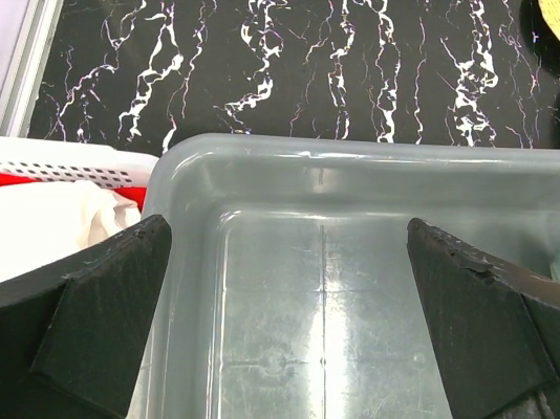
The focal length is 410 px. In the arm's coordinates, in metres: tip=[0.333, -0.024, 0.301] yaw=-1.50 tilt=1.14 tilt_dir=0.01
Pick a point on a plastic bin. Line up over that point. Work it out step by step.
Plastic bin: pixel (288, 316)
Going straight down, the gripper lands at: (259, 262)
Gap right in the picture ≈ 0.031 m
Gap up in the picture ≈ -0.054 m
Picture right, in the arm's axes = (cos(yaw), sin(yaw)) = (cos(-1.50), sin(-1.50)) = (0.071, -0.997)
Picture up, in the arm's axes = (-sin(yaw), cos(yaw)) = (0.997, 0.071)
Move = gap right × picture right + gap up × picture up = 0.031 × (0.071, -0.997) + (-0.054) × (0.997, 0.071) = (-0.052, -0.035) m
Target = tip + move = (0.333, -0.024) + (-0.052, -0.035) = (0.281, -0.059) m
Length of the move = √((-0.052)² + (-0.035)²) = 0.063 m
Lined up before the move (within 0.02 m)? 0.063 ≥ 0.02, so no
